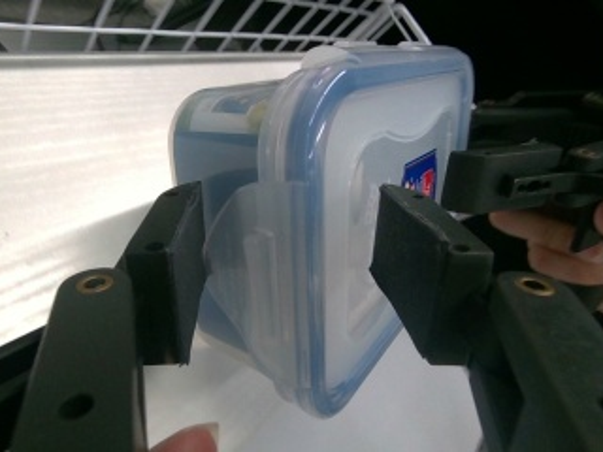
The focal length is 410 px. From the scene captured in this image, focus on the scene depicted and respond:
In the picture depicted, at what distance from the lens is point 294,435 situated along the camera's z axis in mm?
373

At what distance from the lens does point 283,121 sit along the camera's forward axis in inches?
3.90

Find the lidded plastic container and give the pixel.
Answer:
[336,217]

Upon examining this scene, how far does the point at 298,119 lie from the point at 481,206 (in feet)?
0.304

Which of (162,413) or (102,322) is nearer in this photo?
(102,322)

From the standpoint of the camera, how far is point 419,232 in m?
0.089

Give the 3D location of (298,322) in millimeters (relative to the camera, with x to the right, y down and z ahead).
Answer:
(-1, 28, 117)

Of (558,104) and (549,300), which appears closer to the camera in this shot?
(549,300)

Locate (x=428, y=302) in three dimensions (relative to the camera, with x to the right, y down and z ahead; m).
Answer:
(0.026, 0.016, 0.086)

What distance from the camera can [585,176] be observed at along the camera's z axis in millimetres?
158

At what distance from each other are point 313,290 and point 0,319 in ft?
0.579

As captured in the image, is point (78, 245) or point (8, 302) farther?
point (78, 245)

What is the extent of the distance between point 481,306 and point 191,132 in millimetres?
101

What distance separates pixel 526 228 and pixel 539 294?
17.7 cm

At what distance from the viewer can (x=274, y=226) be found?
10.9cm

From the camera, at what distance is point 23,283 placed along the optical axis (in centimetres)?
20.4

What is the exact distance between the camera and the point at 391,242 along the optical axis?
0.103 meters

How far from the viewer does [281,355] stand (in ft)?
0.397
